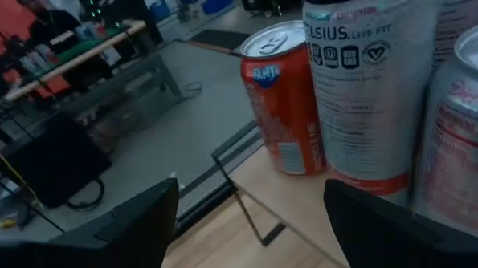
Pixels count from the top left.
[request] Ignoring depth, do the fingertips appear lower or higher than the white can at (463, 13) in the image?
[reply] Lower
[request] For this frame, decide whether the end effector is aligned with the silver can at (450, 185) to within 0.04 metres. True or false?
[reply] False
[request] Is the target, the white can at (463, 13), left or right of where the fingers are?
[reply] Right
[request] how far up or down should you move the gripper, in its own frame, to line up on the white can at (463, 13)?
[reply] Up by 0.075 metres
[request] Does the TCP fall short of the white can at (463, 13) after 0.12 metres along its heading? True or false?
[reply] False
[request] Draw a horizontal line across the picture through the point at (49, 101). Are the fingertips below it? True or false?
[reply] True
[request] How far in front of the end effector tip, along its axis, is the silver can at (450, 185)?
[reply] 0.013 metres
